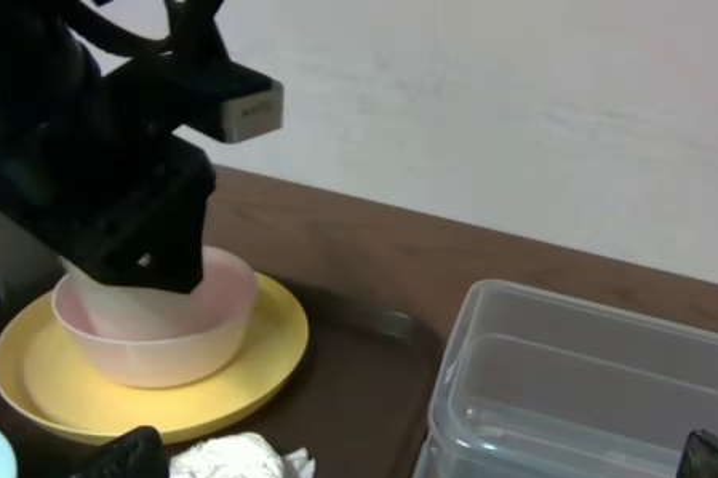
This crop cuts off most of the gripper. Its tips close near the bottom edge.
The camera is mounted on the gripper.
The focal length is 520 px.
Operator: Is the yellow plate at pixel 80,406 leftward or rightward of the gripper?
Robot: left
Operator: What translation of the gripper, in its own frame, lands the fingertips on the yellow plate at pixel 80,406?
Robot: 19.2 cm left / 11.4 cm down / 16.5 cm forward
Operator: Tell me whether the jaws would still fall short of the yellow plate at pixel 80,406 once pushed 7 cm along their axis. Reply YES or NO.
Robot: YES
